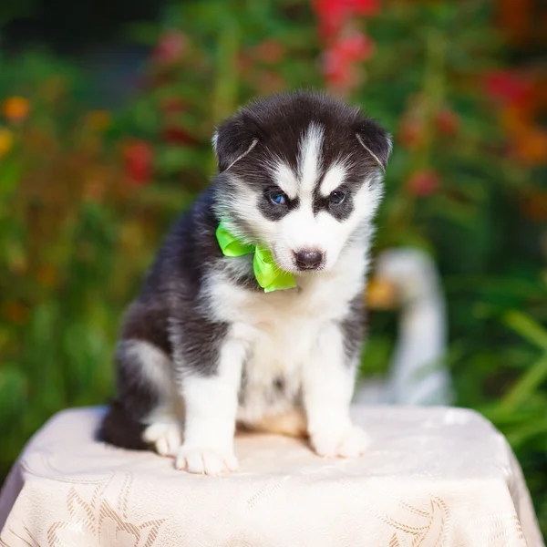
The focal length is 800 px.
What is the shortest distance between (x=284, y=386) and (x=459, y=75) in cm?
409

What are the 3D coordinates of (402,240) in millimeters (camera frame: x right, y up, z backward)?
(858, 221, -5316)

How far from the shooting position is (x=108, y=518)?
89.1 inches

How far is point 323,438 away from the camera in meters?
2.60

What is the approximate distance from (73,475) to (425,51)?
416 cm

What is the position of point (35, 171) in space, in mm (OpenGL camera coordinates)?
(-1381, 589, -4629)

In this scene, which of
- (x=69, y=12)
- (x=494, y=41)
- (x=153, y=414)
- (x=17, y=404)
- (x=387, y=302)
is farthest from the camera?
(x=69, y=12)

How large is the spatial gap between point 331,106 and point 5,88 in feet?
12.9

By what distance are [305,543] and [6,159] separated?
3126mm

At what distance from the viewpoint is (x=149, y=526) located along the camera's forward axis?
88.0 inches

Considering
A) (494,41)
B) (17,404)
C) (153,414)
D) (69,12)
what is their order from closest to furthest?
(153,414), (17,404), (494,41), (69,12)

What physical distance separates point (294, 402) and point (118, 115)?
352 cm

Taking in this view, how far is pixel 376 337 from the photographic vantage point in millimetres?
5926

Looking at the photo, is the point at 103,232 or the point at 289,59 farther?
the point at 289,59

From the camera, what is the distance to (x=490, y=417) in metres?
3.60

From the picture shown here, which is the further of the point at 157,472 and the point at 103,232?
the point at 103,232

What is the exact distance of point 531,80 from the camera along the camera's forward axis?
6.47m

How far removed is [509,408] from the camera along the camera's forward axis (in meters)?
3.66

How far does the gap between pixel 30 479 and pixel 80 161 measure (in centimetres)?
273

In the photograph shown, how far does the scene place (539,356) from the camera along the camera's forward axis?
164 inches

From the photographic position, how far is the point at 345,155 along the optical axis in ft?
7.77

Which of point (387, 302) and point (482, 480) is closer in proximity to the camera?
point (482, 480)

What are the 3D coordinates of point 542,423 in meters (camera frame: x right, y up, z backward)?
(1.18, -0.66, -3.50)
